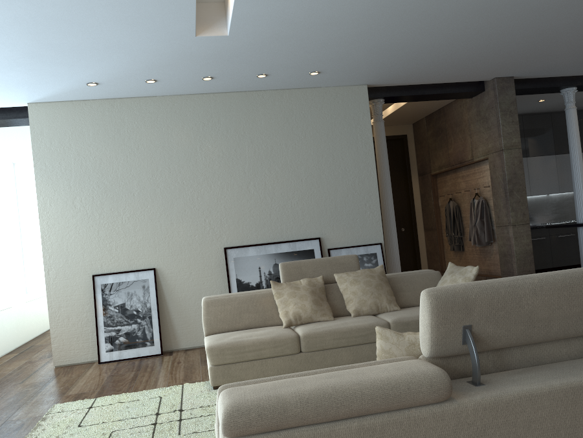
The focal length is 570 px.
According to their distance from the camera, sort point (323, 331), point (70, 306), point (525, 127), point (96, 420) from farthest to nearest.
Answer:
point (525, 127) > point (70, 306) > point (323, 331) > point (96, 420)

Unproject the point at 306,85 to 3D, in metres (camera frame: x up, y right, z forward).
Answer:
(1.63, 0.18, 7.01)

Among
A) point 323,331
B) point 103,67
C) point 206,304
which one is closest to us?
point 323,331

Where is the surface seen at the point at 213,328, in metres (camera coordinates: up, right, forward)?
(-0.98, -0.70, 5.15)

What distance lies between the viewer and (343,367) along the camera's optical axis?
6.84ft

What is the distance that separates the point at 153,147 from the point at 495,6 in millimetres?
3973

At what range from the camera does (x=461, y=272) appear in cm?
521

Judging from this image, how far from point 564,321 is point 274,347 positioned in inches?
114

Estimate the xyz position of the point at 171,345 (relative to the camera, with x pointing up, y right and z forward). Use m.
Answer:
(-1.48, -1.40, 6.72)

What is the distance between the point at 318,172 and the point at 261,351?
3003mm

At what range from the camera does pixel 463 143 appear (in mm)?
8608

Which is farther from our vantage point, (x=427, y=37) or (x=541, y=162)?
(x=541, y=162)

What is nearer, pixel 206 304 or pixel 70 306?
pixel 206 304

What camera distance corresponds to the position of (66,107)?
262 inches

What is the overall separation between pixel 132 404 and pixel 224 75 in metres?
3.54

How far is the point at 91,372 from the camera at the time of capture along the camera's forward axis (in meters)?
6.00

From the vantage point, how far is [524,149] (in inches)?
416

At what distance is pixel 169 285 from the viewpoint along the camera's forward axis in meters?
6.75

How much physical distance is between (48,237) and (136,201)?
1048mm

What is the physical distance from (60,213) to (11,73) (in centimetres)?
169

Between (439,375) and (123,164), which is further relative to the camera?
(123,164)

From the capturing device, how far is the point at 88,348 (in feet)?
21.5

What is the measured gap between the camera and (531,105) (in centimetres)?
988
